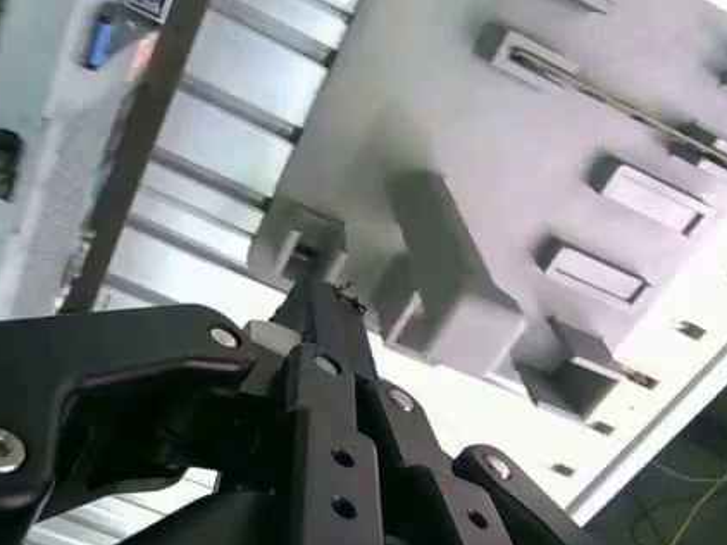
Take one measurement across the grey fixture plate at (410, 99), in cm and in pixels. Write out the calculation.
Real span ≈ 20.4 cm
Edge pixels: (340, 54), (712, 227)
Span in the image = sqrt((712 - 340)^2 + (227 - 54)^2) = 410 px
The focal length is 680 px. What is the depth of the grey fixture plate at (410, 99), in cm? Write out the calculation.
Distance from the camera = focal length * real span / span in the image = 680 * 20.4 / 410 = 33.8 cm
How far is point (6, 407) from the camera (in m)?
0.077
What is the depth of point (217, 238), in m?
0.369
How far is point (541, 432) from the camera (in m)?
0.431
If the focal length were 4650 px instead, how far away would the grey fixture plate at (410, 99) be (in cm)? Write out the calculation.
Distance from the camera = focal length * real span / span in the image = 4650 * 20.4 / 410 = 231.4 cm
